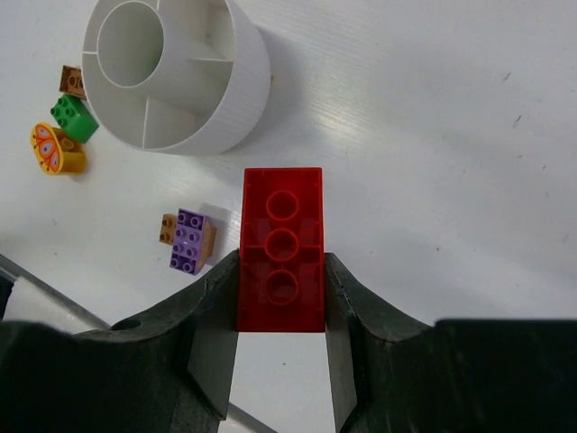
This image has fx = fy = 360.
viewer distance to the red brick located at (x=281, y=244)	13.5 centimetres
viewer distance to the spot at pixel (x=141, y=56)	30.0 centimetres
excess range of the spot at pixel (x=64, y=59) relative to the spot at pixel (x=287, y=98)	8.1 centimetres
